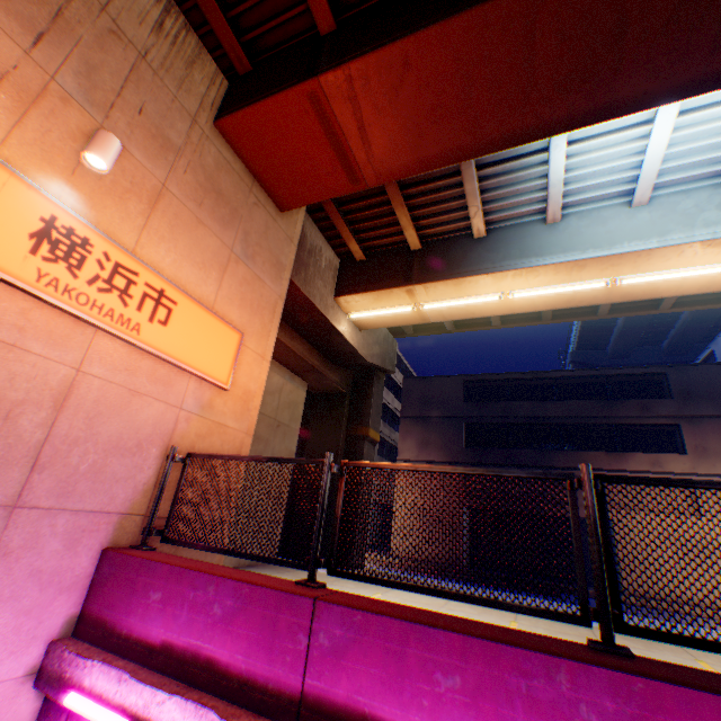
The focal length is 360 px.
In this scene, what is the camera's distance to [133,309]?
4.75 m

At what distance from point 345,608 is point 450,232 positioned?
375 inches

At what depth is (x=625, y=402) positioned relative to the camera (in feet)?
67.7

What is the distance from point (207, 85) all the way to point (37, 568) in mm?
7496

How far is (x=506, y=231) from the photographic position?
950 centimetres

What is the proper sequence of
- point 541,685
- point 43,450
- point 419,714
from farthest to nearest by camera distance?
point 43,450, point 419,714, point 541,685

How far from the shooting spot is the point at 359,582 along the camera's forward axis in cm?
984

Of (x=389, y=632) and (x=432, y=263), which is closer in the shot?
(x=389, y=632)

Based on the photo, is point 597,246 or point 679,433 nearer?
point 597,246

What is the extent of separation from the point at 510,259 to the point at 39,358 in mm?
9281

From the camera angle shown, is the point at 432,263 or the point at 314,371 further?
the point at 314,371

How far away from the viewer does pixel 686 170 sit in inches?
307

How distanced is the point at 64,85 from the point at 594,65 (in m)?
6.82

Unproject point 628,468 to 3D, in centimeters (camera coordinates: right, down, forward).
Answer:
(1436, 577, 1934)

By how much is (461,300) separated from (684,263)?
16.3ft

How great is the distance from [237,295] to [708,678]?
7.02 m

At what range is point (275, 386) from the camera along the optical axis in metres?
12.2

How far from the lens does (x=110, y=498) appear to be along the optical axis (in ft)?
14.5

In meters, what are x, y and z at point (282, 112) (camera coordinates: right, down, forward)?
(-1.32, -4.17, 6.05)

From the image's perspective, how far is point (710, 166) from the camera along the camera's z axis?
764cm

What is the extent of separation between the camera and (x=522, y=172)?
8.17 metres

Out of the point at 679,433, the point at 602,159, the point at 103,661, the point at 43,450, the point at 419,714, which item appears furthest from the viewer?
the point at 679,433

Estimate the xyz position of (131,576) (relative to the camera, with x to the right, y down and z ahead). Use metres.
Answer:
(-2.54, 2.39, 3.99)
